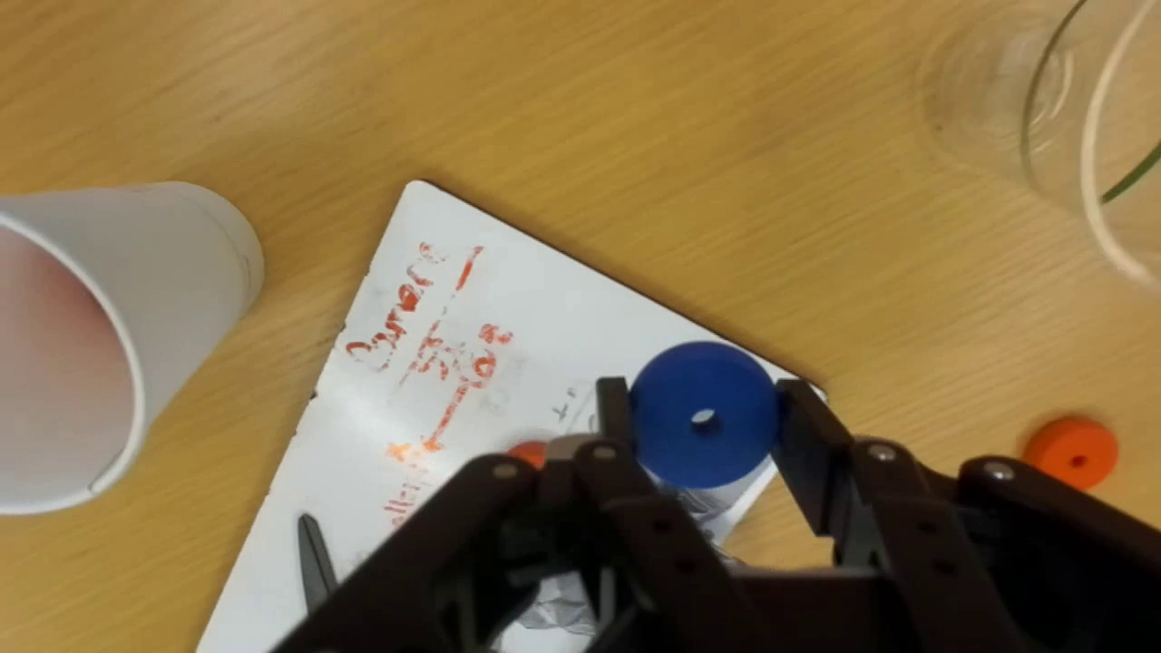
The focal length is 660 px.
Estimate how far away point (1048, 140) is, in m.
0.256
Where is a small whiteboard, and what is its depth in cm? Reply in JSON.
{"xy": [490, 327], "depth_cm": 27.5}
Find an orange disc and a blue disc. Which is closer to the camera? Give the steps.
Orange disc: pixel (1070, 450), depth ≈ 30.2 cm
Blue disc: pixel (703, 400), depth ≈ 16.1 cm
Comparison: 16.1 < 30.2
Answer: blue disc
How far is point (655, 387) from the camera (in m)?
0.162
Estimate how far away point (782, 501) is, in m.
0.321
